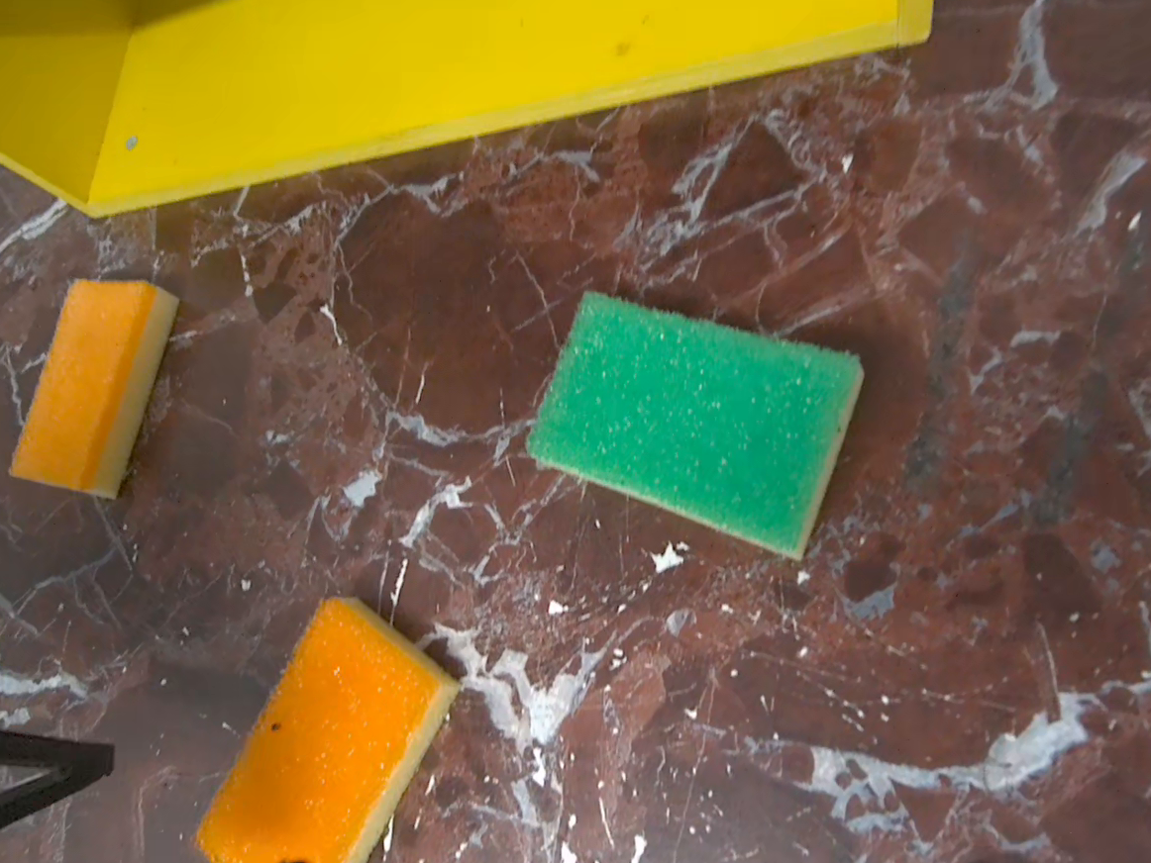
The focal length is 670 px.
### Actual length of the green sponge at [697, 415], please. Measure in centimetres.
About 11.5 cm

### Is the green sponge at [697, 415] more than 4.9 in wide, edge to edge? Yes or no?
No

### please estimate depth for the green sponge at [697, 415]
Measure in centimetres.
About 24.8 cm

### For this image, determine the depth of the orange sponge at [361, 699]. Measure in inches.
About 10.8 in

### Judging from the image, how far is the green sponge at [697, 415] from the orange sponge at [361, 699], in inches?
About 6.8 in

